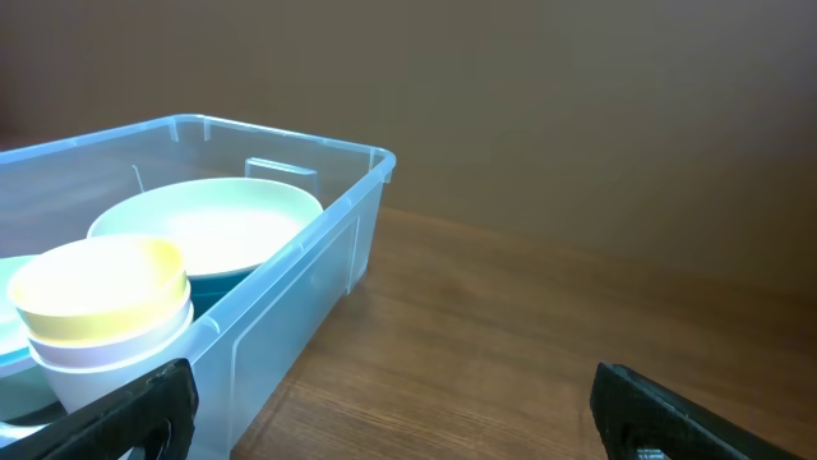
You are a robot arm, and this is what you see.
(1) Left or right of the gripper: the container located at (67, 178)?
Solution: Left
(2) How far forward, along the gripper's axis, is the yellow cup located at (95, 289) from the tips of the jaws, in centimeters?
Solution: About 9.9 cm
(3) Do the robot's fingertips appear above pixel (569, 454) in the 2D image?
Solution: Yes
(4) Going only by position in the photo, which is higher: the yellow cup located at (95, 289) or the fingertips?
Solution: The yellow cup located at (95, 289)
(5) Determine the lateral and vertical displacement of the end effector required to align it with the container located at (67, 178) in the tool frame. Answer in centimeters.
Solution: Left by 29.7 cm and down by 3.8 cm
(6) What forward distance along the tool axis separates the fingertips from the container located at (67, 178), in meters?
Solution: About 0.270 m
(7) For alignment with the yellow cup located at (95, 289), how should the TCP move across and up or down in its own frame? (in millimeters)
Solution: Left by 153 mm and down by 40 mm
